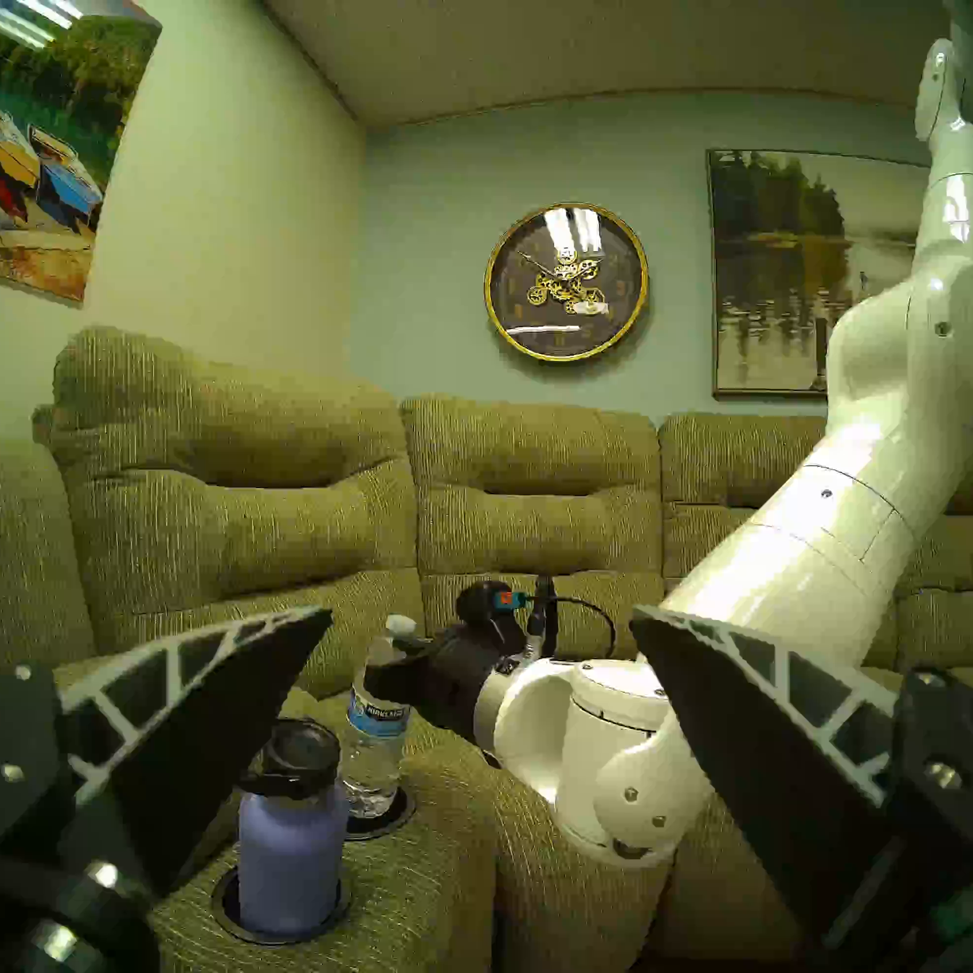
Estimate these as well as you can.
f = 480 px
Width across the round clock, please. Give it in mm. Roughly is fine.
About 589 mm

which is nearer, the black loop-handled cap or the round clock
The black loop-handled cap

